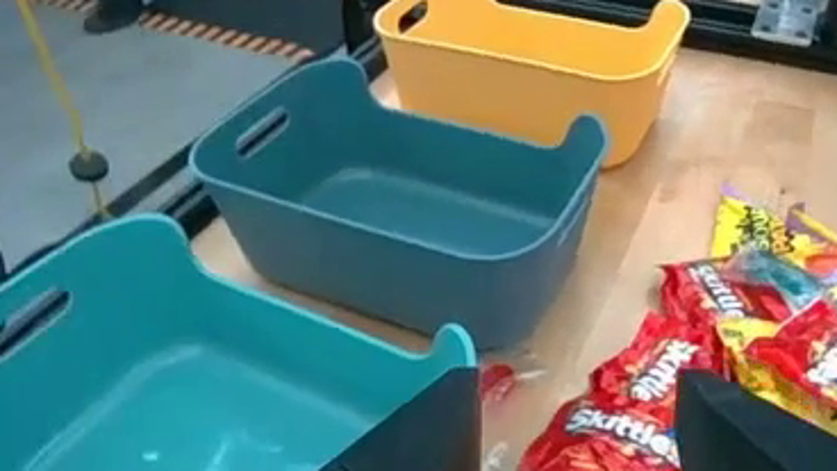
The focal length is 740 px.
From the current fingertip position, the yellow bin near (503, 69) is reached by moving 1.0 in left, 0.6 in up and 15.4 in forward.
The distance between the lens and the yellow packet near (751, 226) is 17.7 in.
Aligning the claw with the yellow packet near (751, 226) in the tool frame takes 4.9 in right and 2.8 in down.
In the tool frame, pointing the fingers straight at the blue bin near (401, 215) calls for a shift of 3.6 in left and 2.8 in down.
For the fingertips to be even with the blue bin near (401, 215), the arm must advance 14.1 in.
